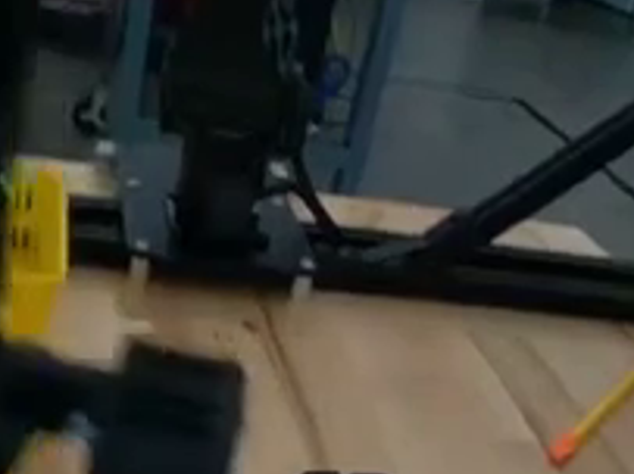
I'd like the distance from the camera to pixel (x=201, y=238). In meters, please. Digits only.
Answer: 0.659
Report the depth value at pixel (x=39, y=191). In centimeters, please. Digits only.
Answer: 62.0
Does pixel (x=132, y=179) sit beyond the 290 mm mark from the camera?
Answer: yes
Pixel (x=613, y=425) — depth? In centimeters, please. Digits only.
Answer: 60.3
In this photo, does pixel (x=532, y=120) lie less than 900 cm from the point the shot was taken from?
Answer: yes
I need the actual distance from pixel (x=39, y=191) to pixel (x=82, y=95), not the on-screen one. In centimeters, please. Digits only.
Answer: 285.3
